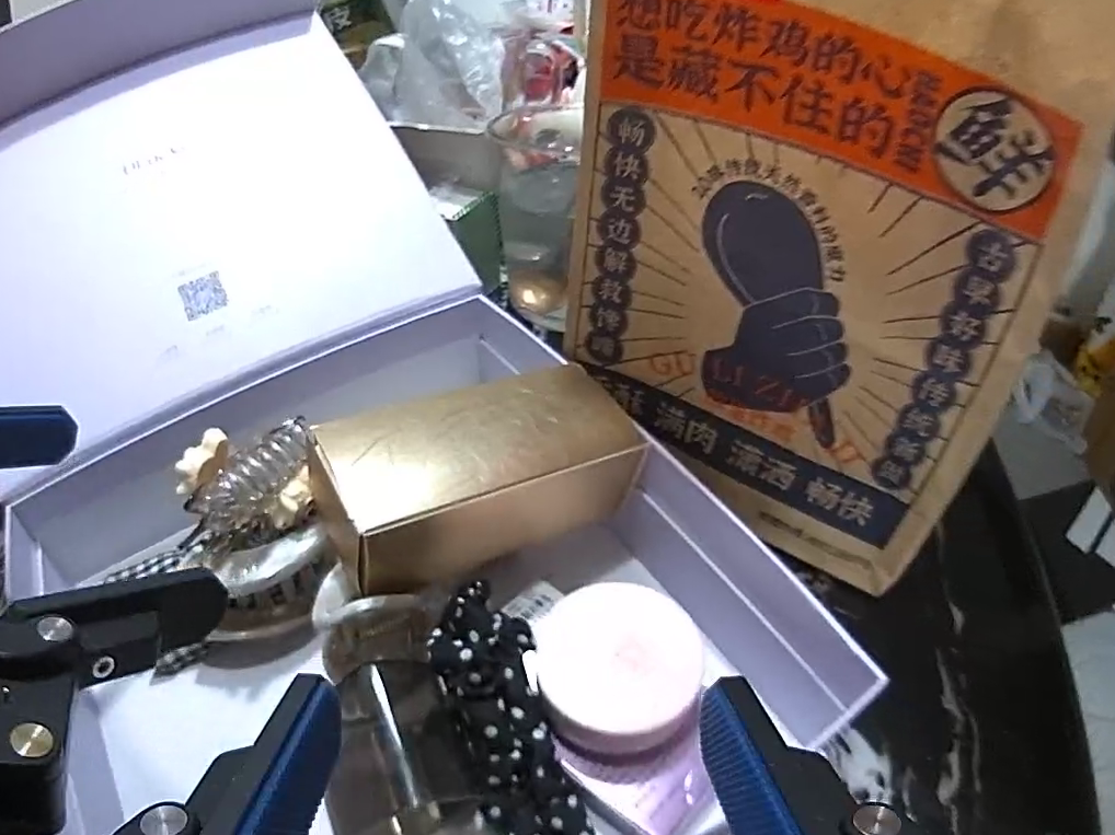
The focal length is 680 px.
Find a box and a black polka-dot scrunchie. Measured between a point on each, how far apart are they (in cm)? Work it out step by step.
Box: pixel (434, 486), depth ≈ 18.7 cm
Black polka-dot scrunchie: pixel (531, 802), depth ≈ 17.1 cm
Offset in the image plane ≈ 9.0 cm
Depth offset = 18.7 − 17.1 = 1.6 cm
Distance = √(offset in the image plane² + depth offset²) = √(9.0² + 1.6²) = 9.1 cm
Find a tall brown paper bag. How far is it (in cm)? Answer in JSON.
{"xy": [853, 106], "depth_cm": 14.0}
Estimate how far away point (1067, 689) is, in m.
0.205
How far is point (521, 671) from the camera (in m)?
0.184
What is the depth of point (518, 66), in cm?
50.6
